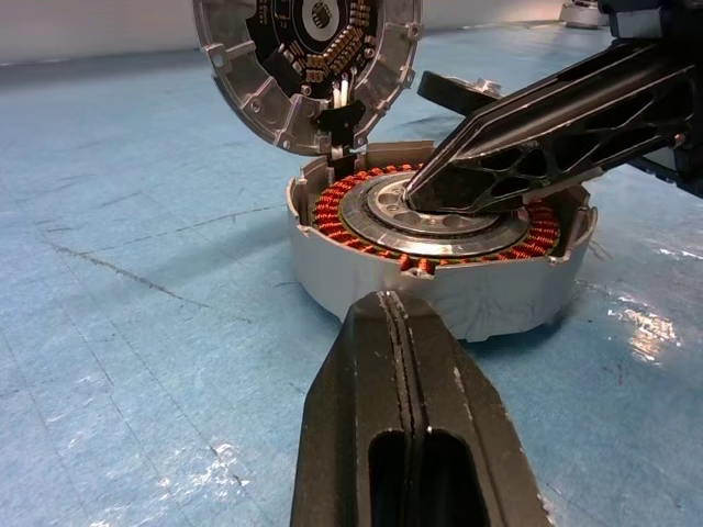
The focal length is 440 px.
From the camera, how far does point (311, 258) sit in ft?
0.40

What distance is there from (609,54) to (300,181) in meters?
0.10

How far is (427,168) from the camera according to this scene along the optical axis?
12.9 cm

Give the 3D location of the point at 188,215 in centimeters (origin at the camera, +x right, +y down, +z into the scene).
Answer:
(-7.1, -2.2, 19.2)

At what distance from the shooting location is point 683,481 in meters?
0.10

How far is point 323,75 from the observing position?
0.498 feet

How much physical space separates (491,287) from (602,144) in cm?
4.8

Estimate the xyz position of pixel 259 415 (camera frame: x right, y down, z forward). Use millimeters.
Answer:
(-23, 38, 109)

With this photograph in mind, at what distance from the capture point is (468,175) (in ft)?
0.41

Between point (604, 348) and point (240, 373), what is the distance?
108mm

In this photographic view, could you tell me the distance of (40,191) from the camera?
20.7cm

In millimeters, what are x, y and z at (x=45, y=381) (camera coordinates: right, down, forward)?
(-82, 31, 116)

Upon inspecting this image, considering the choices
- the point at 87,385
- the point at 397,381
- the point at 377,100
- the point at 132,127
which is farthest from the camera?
the point at 132,127

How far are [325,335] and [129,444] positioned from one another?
0.06m

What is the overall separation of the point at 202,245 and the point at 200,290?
0.03 metres

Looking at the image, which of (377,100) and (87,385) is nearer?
(87,385)

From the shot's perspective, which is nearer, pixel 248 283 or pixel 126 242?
pixel 248 283

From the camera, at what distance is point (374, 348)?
0.07 meters

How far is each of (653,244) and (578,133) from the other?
10.1 cm

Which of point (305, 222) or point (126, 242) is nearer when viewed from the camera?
point (305, 222)

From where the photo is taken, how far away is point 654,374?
122mm

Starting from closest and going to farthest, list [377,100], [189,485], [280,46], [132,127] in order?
[189,485], [280,46], [377,100], [132,127]

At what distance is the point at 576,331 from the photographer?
0.445 feet
